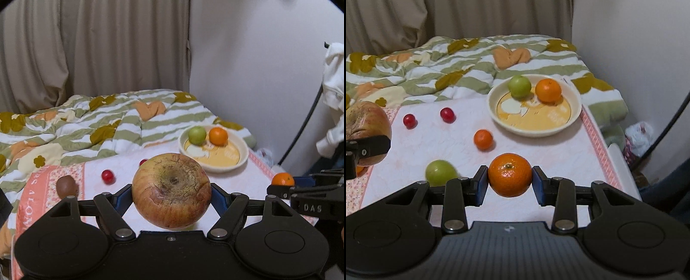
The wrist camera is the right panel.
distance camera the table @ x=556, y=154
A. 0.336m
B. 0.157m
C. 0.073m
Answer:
A
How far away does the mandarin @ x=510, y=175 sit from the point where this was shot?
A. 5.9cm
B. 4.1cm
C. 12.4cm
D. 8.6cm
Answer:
C
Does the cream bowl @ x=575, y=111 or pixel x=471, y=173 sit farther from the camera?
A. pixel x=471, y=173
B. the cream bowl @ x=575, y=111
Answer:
B
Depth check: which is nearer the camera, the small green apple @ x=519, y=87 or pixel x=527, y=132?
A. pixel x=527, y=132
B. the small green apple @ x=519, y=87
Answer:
A
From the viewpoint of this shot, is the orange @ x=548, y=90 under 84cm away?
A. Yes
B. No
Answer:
A
